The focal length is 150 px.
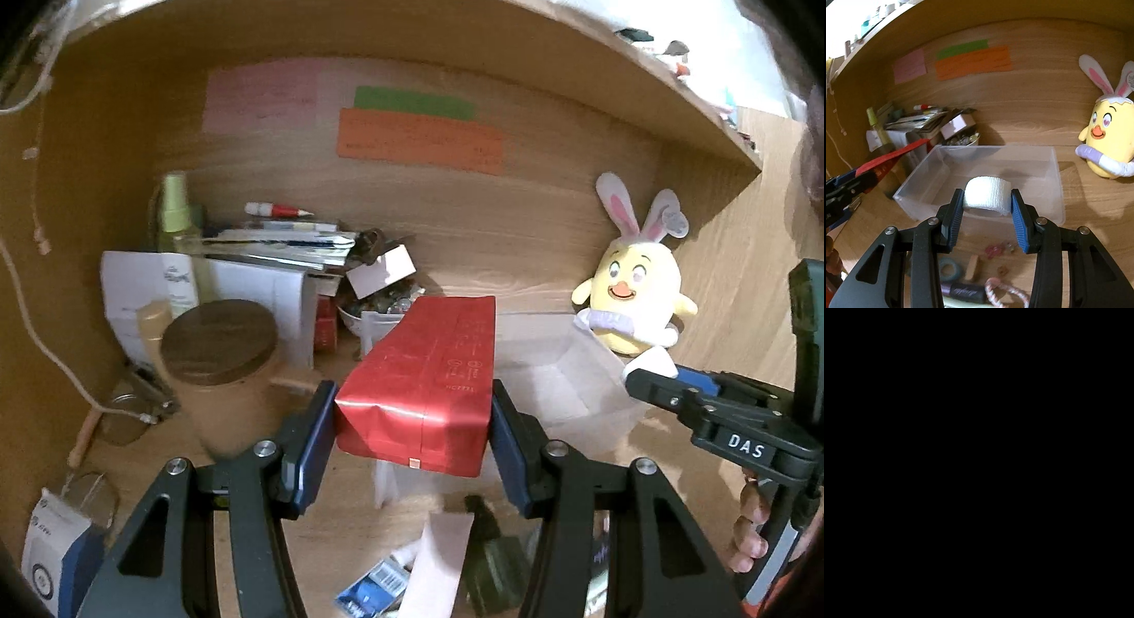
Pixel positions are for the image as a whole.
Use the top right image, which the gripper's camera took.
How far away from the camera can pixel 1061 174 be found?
288mm

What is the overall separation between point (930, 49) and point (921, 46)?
0.041 metres

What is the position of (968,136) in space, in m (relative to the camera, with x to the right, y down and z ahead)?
(-0.032, -0.046, 0.381)

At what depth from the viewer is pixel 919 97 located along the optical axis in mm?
419

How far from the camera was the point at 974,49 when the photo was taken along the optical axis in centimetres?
29.9

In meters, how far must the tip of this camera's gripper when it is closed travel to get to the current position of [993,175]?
0.205

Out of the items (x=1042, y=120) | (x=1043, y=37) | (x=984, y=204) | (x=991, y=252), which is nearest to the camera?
(x=984, y=204)

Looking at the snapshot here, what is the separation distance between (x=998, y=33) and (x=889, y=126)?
0.388 metres

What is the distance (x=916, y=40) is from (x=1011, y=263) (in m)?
0.548

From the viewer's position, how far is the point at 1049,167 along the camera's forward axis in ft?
0.851

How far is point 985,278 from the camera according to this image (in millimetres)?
149

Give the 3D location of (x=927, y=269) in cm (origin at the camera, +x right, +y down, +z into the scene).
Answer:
(-2.1, 4.5, 4.2)

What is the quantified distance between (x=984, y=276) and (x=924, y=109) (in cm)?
44.5

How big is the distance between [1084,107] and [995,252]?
0.379m

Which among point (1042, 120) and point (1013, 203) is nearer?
point (1013, 203)

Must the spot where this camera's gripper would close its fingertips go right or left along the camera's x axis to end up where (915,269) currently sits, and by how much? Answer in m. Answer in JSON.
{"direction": "left", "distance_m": 0.033}

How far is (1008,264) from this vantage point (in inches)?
6.41

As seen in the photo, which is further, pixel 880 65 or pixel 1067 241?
pixel 880 65

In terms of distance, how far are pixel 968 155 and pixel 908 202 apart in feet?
0.534

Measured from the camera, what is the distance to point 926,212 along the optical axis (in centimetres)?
20.7

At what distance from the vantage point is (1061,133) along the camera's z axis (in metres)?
0.354

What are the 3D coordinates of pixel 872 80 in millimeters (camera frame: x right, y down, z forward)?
(-401, -271, 383)

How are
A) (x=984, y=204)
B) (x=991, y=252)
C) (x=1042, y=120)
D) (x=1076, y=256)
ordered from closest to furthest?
(x=1076, y=256), (x=984, y=204), (x=991, y=252), (x=1042, y=120)

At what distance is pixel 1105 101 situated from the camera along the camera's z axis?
0.196m

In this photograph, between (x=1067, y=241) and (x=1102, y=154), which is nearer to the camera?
(x=1067, y=241)

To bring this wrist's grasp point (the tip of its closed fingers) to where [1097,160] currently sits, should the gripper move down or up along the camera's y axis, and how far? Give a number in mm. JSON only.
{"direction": "up", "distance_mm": 29}

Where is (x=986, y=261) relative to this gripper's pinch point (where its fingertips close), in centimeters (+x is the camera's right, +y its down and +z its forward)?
(0.2, 11.9, 4.4)
